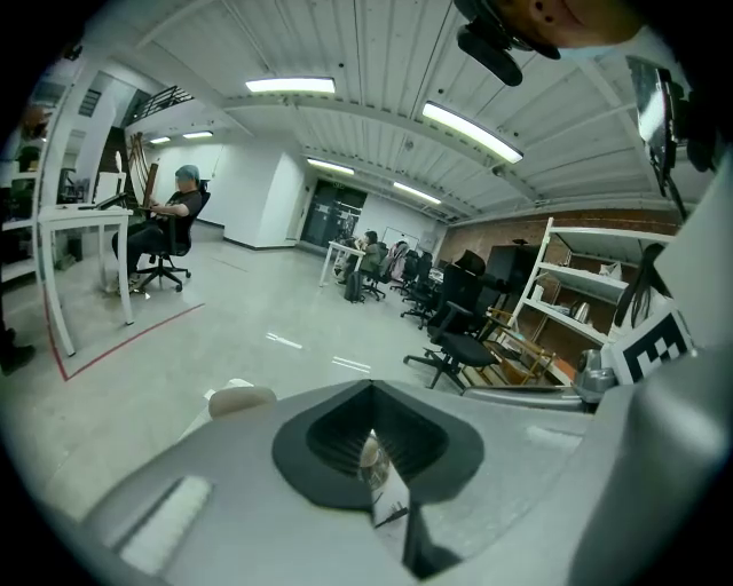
Which is the far one, the spot at (309, 157) or the spot at (385, 192)?
spot at (385, 192)
The spot at (417, 190) — depth (m)? Just the number.
3.56
Quick one: the spot at (406, 164) nearer the lens than the spot at (486, 180)?
no
Any idea how far the spot at (465, 342) is from the spot at (309, 157) (m)? Just the number.
4.82
distance camera the spot at (250, 309)
Answer in m. Just the number.
1.45
i need the depth for the spot at (465, 342)
Answer in m. Just the number.
1.33
